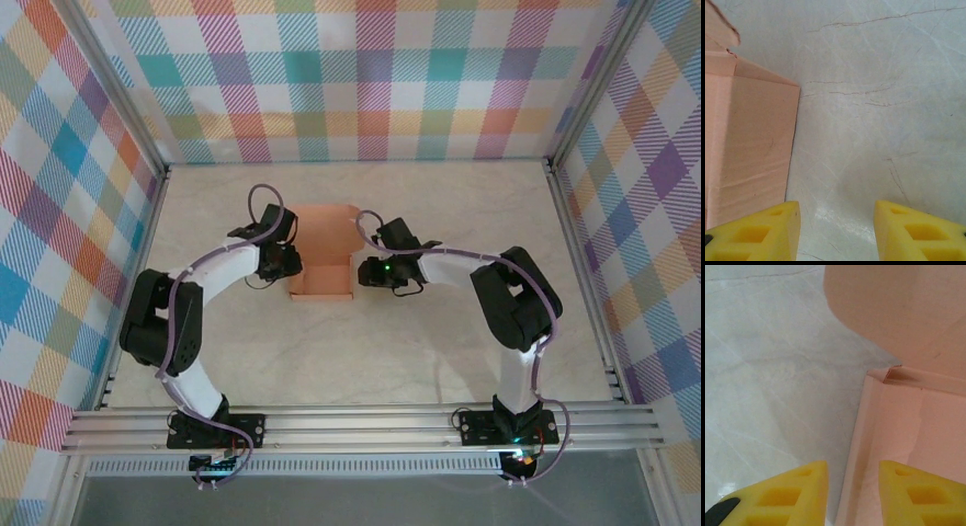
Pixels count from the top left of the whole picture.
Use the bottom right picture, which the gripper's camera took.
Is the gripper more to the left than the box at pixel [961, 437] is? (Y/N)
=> Y
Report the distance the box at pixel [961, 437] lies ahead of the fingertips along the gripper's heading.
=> 53 millimeters.
